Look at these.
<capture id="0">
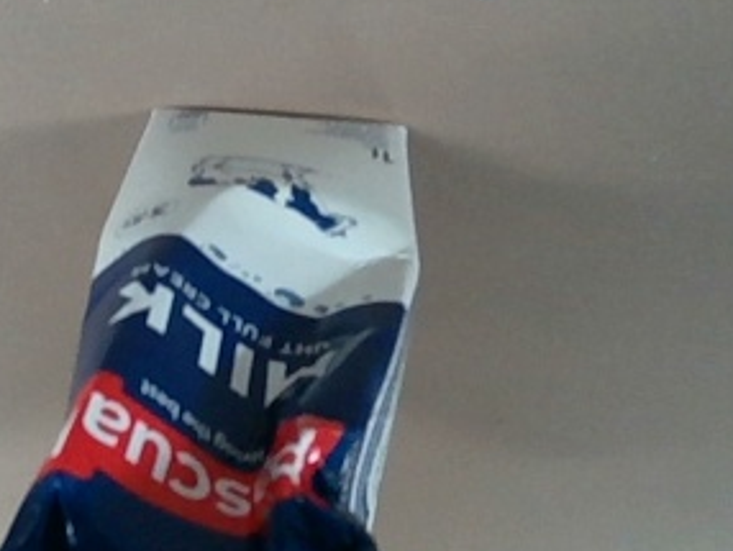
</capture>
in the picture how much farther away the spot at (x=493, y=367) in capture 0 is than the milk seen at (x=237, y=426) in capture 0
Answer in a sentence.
The spot at (x=493, y=367) in capture 0 sits deeper in the scene than the milk seen at (x=237, y=426) in capture 0, by 17.8 centimetres.
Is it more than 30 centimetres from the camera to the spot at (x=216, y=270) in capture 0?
no
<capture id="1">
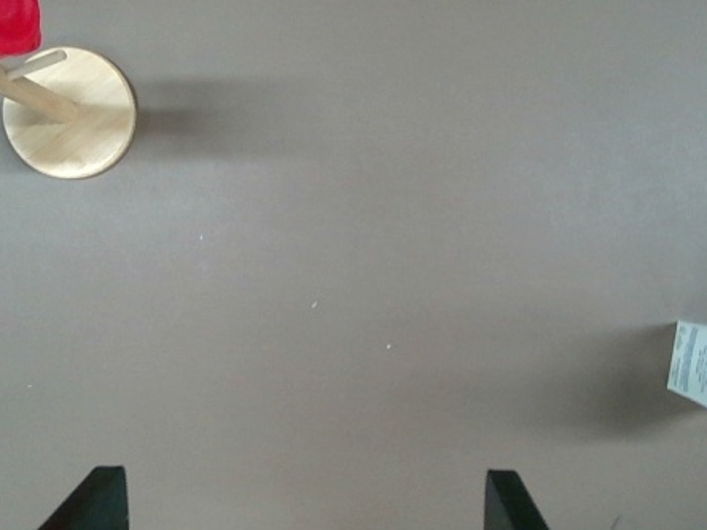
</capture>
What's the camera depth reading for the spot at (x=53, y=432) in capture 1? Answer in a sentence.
From the lens, the spot at (x=53, y=432) in capture 1 is about 61.5 centimetres away.
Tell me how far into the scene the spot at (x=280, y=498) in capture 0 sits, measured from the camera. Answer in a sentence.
The picture puts the spot at (x=280, y=498) in capture 0 at a depth of 14.0 centimetres.
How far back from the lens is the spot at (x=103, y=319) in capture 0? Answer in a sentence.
By my estimate, the spot at (x=103, y=319) in capture 0 is 16.7 centimetres from the camera.
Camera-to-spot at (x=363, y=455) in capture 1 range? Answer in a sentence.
The spot at (x=363, y=455) in capture 1 is at a depth of 62.5 centimetres.
